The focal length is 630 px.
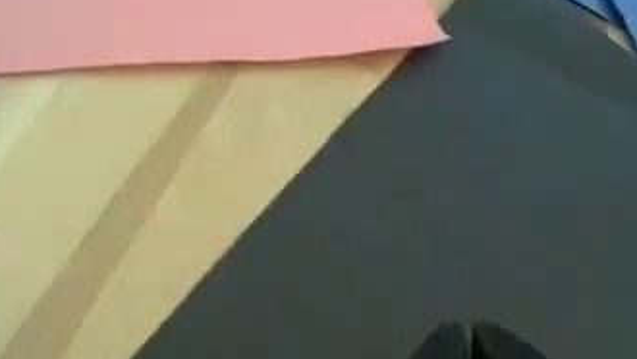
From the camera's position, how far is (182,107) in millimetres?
207

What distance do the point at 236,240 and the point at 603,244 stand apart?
124mm

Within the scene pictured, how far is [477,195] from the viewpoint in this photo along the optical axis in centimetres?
20.8

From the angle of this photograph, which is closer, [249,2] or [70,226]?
[70,226]

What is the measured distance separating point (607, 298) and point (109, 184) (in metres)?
0.161

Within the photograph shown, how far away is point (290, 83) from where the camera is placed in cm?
22.0

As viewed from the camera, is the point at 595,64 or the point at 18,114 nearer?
the point at 18,114

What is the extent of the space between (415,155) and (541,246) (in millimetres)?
52

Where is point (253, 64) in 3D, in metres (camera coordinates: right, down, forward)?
(-0.021, -0.038, 0.220)

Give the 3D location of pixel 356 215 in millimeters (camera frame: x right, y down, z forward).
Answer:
(12, 12, 198)

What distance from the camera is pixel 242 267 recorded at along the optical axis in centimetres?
18.4

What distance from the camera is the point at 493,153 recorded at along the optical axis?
0.218 metres

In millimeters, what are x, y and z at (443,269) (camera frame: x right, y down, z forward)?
(40, 28, 194)

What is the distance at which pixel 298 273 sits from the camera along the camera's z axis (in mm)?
186

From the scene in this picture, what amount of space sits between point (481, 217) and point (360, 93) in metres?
0.061

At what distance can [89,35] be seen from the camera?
0.700 feet

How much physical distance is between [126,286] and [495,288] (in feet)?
0.361

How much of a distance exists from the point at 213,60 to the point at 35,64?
2.05 inches

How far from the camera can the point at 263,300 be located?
18.0cm

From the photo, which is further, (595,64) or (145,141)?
(595,64)

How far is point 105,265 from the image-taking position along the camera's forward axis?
7.00 inches
